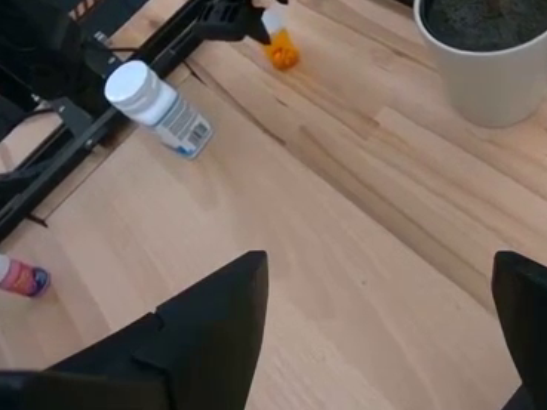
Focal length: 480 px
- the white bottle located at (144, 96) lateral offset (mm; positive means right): -158
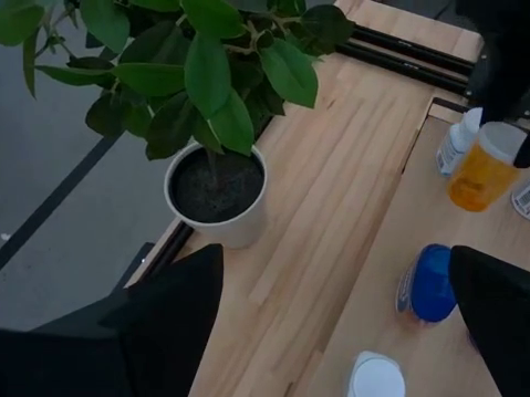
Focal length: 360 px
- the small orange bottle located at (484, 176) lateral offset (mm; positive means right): 125
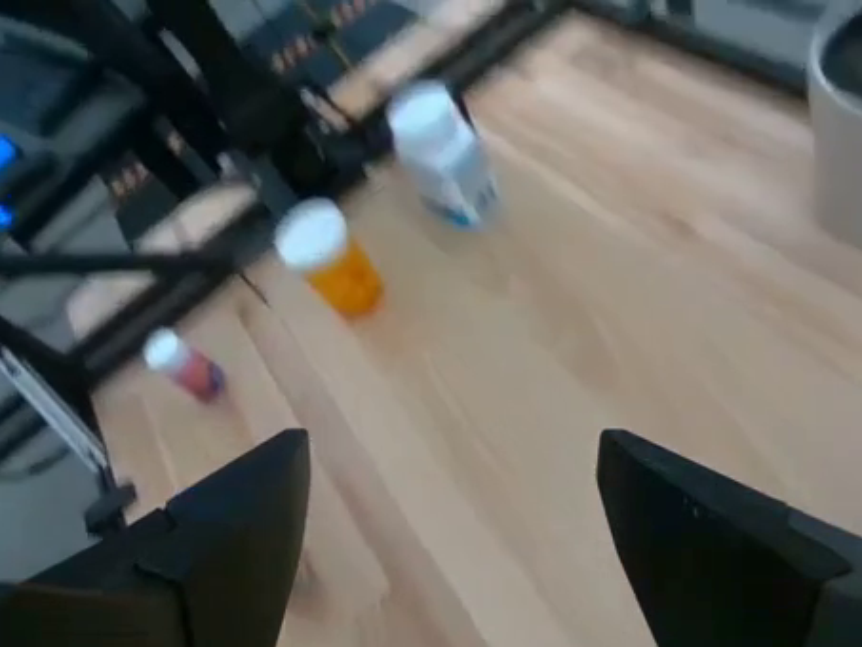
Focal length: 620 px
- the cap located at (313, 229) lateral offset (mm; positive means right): -63
